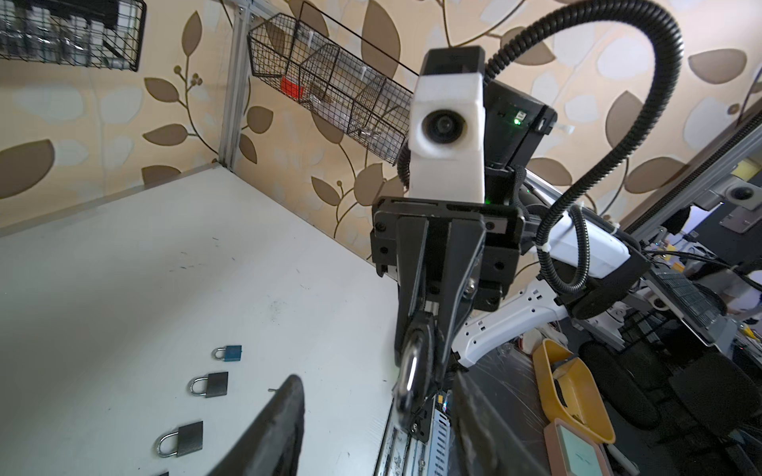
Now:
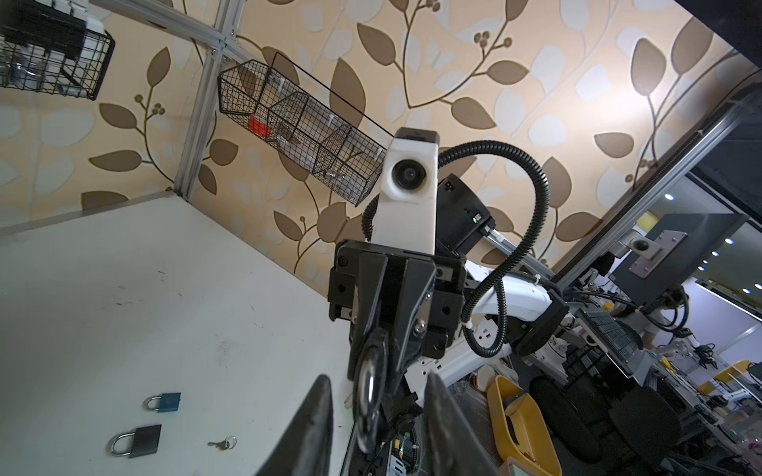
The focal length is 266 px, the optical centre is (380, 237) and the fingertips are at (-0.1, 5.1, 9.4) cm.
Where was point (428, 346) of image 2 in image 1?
[480, 302]
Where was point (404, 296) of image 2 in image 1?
[450, 260]
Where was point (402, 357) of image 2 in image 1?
[452, 326]
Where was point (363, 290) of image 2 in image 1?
[404, 260]
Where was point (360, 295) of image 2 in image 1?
[402, 264]
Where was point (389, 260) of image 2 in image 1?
[431, 224]
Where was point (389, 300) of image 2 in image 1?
[435, 257]
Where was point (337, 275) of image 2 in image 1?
[376, 240]
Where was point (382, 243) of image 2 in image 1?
[422, 197]
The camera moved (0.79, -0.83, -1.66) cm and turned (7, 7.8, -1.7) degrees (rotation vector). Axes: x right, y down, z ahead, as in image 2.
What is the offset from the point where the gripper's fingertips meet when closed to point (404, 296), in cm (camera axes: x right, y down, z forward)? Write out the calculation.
Same point in image 1: (450, 260)
Lens distortion: small
With the camera's turn undone = (450, 260) rotated by (-7, -7.8, 1.7) degrees = (412, 294)
Shift in x = 412 - 404 = 8 px, too small to triangulate
Depth by eye ≈ 15.0 cm
Right of the camera ≈ 1.4 cm
Down from the camera ≈ 3.1 cm
Offset = (right, down, depth) - fingertips = (1.4, 3.1, 15.0) - (-0.1, 5.1, 9.4) = (1.5, -2.0, 5.6) cm
Between the fingers? no
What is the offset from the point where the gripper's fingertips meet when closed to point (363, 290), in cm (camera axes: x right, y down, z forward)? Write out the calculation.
Same point in image 1: (404, 260)
Lens distortion: small
With the camera's turn undone = (404, 260) rotated by (-7, -7.8, 1.7) degrees = (367, 293)
Shift in x = 367 - 363 = 4 px, too small to triangulate
Depth by eye ≈ 14.8 cm
Right of the camera ≈ -0.9 cm
Down from the camera ≈ 2.8 cm
Offset = (right, down, depth) - fingertips = (-0.9, 2.8, 14.8) - (-0.1, 5.1, 9.4) = (-0.8, -2.3, 5.4) cm
Between the fingers? no
